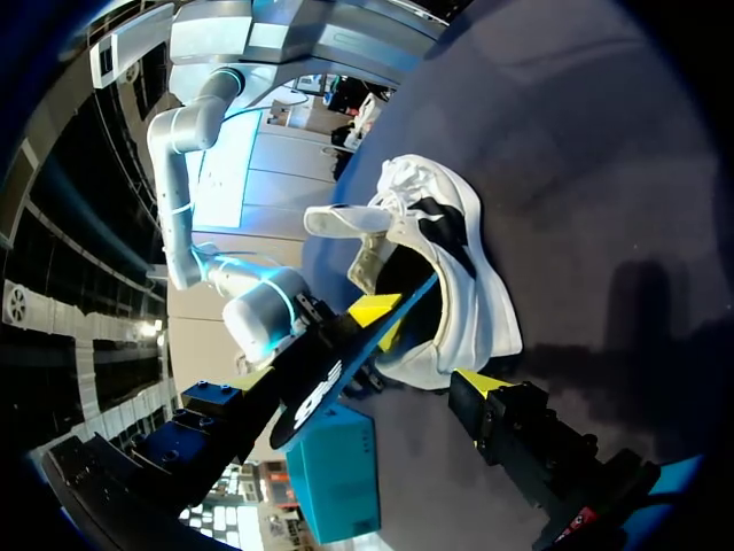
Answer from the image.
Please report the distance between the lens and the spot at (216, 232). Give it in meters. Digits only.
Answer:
1.93
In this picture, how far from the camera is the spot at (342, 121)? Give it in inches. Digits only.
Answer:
103
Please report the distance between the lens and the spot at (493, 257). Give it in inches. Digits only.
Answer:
9
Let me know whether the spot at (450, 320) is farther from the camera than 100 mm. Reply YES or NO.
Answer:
YES.
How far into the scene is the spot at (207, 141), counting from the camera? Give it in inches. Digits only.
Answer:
15
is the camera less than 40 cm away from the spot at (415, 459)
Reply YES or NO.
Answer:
YES.
